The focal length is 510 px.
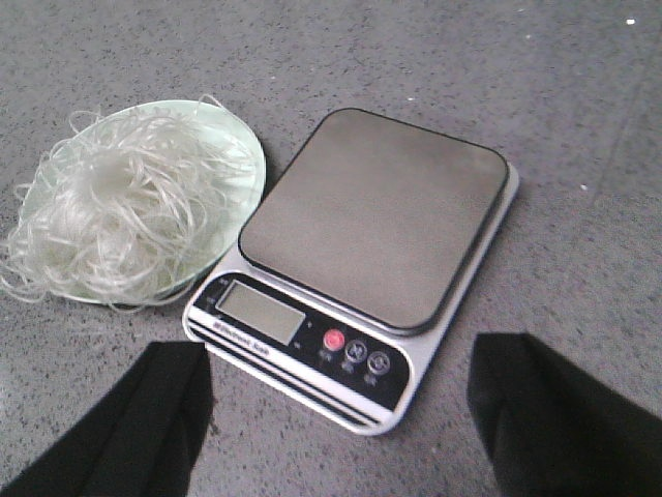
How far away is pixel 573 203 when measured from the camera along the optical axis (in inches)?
13.76

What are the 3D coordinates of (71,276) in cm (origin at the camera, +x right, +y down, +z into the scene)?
(-16.1, 2.5, 32.3)

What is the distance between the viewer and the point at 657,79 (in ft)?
1.315

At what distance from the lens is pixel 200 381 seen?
9.9 cm

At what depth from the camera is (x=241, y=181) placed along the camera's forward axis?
0.384 m

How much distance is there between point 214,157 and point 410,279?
18.5 centimetres

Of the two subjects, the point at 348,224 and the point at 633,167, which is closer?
the point at 348,224

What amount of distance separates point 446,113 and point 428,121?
16 mm

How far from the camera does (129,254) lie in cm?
31.4

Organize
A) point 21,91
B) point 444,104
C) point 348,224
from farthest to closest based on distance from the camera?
1. point 21,91
2. point 444,104
3. point 348,224

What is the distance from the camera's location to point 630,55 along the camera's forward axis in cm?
41.7

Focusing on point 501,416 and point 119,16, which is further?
point 119,16

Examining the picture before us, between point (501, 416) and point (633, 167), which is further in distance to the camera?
point (633, 167)

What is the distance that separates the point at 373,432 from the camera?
0.268m

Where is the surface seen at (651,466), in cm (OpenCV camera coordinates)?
(4.3, 3.0, 6.8)

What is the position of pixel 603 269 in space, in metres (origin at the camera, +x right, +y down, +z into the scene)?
(0.172, 0.021, 0.321)

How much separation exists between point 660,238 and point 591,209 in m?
0.044

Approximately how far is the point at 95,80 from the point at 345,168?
0.963 ft

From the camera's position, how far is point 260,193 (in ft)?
1.186

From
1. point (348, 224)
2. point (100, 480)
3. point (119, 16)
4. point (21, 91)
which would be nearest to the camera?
point (100, 480)

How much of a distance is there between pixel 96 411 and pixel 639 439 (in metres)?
0.082

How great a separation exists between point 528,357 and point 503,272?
0.795 ft

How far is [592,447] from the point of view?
7.6 cm
